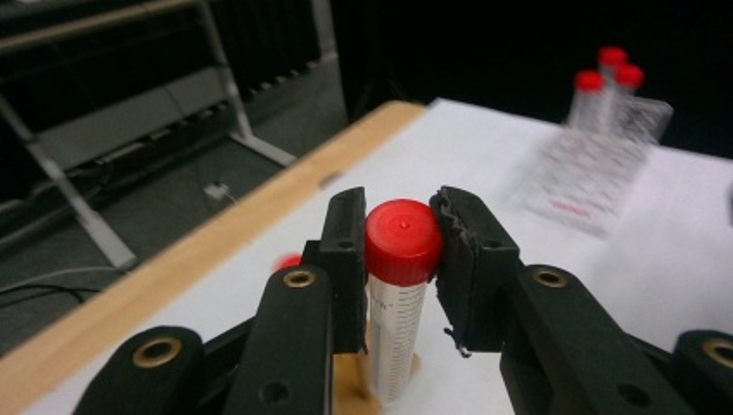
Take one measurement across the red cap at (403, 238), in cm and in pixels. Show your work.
Real size ≈ 2.2 cm
Endpoints: (403, 199), (403, 286)
Size in pixels = 286 - 199 = 87 px
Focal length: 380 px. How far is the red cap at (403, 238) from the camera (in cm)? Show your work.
Distance from the camera = focal length * real size / size in pixels = 380 * 2.2 / 87 = 9.6 cm
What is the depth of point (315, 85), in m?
2.371
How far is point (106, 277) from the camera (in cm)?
127.0
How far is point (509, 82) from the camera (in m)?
1.169
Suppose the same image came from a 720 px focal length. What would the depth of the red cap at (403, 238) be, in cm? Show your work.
Distance from the camera = focal length * real size / size in pixels = 720 * 2.2 / 87 = 18.2 cm
